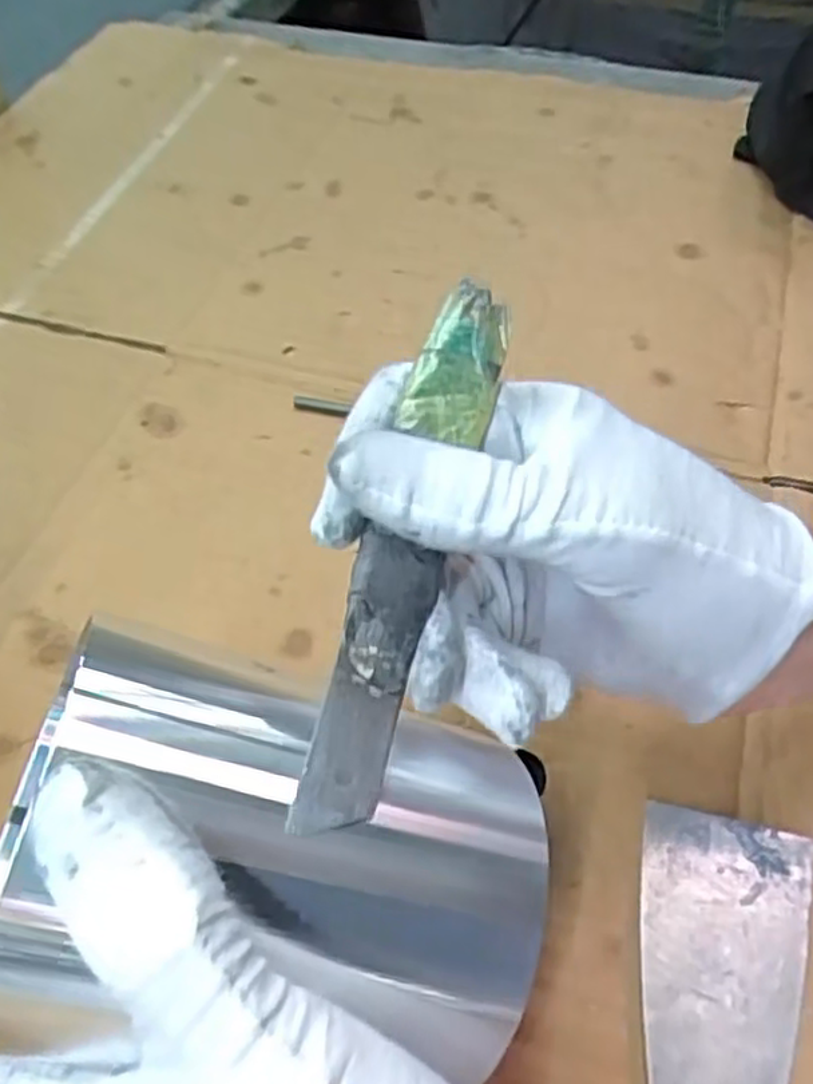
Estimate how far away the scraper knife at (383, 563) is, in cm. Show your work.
Opposite edges: (480, 284), (320, 831)
Physical span parallel to the image plane ≈ 13.3 cm
Apparent span = sqrt((480 - 320)^2 + (831 - 284)^2) = 570 px
Focal length ≈ 860 px
Depth = focal length * physical span / apparent span = 860 * 13.3 / 570 = 20.1 cm
